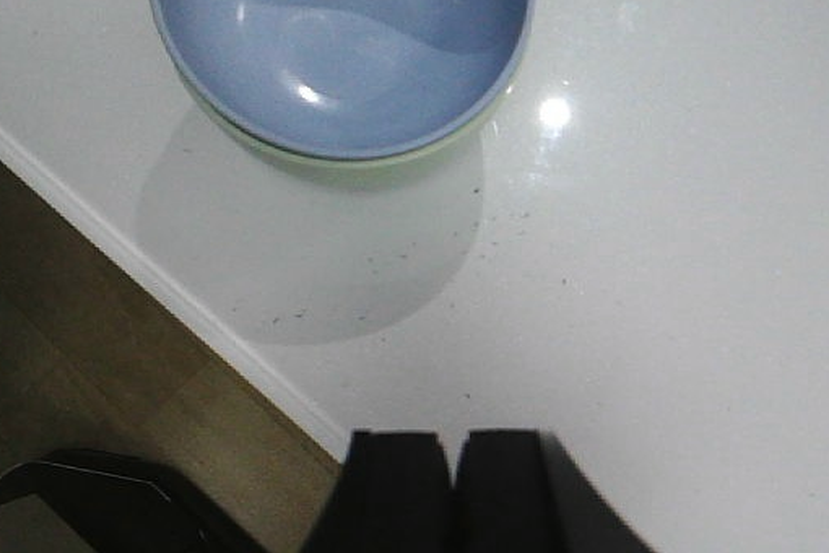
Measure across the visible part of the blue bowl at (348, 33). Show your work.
Physical size ~ 12.7 cm
Edge pixels: (160, 32), (525, 32)
Size in pixels = 525 - 160 = 365 px
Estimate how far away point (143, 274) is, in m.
0.321
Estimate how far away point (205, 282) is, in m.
0.320
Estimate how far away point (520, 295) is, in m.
0.323
